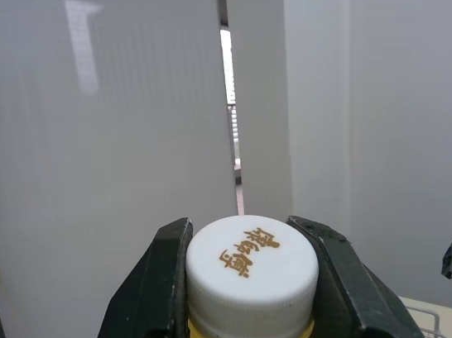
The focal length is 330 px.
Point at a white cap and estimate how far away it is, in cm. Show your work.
Pixel: (253, 267)
Endpoints: (187, 287), (315, 287)
Size in the image = 315 - 187 = 128 px
Real size ≈ 2.8 cm
Distance from the camera = focal length × real size / size in the image = 330 × 2.8 / 128 = 7.2 cm
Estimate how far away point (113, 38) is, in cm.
73.1
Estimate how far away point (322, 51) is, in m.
0.900
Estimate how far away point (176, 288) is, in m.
0.066
